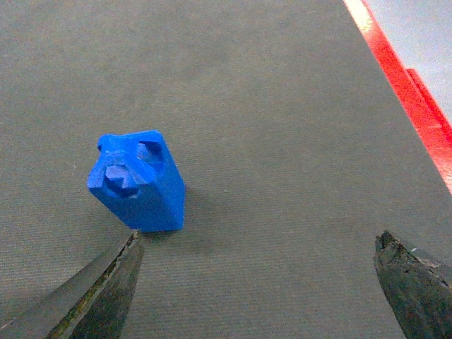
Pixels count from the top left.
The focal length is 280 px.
Straight-line range from the fingertips to the red strip at [431, 123]: 29.4cm.
